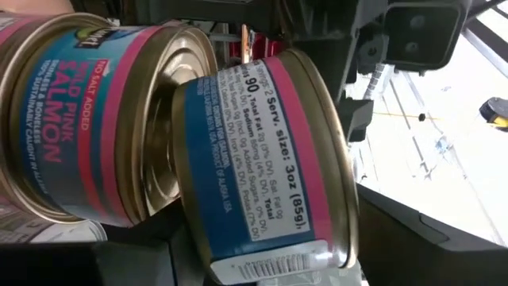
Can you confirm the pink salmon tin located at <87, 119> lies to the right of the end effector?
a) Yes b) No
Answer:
b
